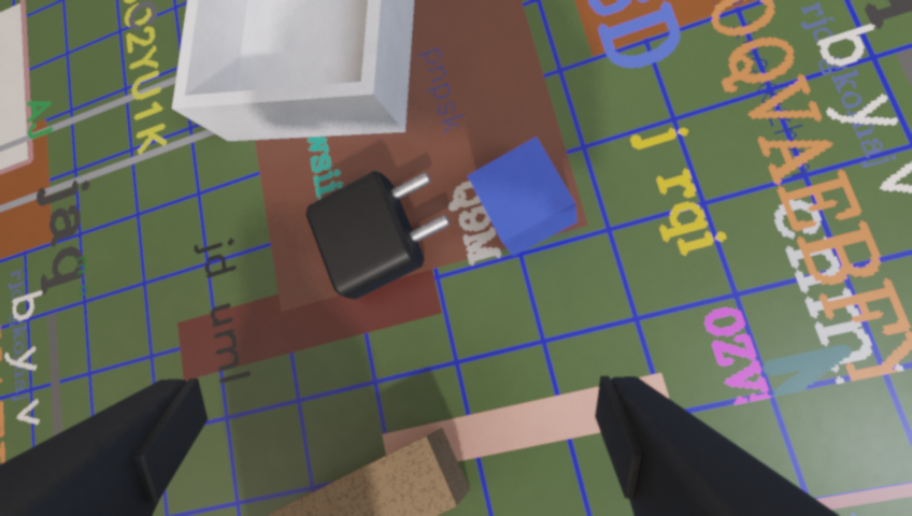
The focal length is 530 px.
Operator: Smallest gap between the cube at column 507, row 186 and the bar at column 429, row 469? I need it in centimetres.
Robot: ~6.9 cm.
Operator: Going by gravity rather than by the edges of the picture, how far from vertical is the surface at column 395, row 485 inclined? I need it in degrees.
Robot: ~90°.
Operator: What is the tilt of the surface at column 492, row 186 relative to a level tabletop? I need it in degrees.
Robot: ~0°.
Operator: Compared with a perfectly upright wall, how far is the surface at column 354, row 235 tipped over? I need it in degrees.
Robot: ~90°.
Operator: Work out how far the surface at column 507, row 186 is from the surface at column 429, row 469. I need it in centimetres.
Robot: ~9.8 cm.
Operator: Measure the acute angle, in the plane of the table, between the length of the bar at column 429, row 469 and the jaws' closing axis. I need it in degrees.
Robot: ~26°.
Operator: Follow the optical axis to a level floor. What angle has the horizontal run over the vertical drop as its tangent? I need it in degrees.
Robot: ~17°.
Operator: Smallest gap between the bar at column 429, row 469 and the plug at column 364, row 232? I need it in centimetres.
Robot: ~5.8 cm.
